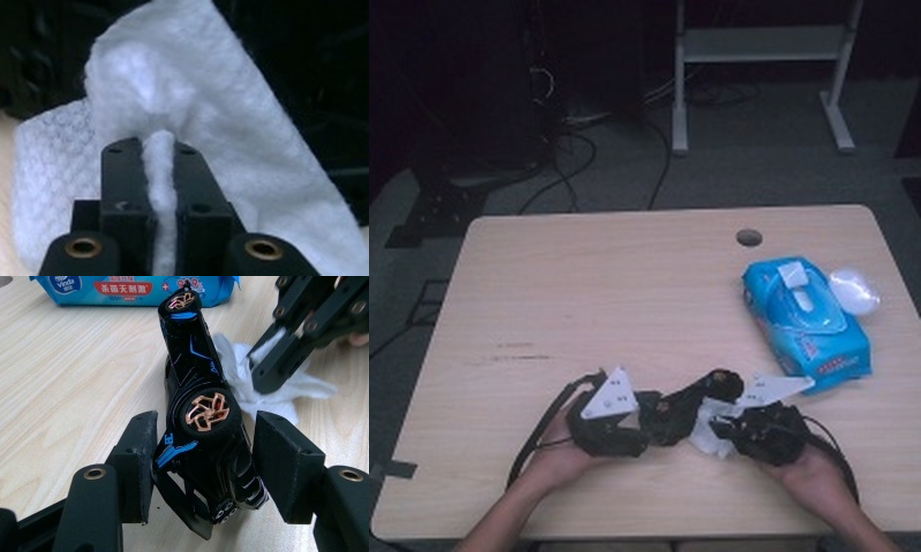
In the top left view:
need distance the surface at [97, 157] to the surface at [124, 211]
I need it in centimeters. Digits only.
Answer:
3.0
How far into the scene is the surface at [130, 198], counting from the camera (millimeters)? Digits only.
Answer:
73
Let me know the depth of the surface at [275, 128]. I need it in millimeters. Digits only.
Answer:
91
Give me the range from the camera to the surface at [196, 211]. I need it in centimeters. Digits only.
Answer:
7.4
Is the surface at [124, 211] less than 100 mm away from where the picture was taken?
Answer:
yes
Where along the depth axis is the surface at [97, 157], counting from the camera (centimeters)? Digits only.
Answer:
9.7
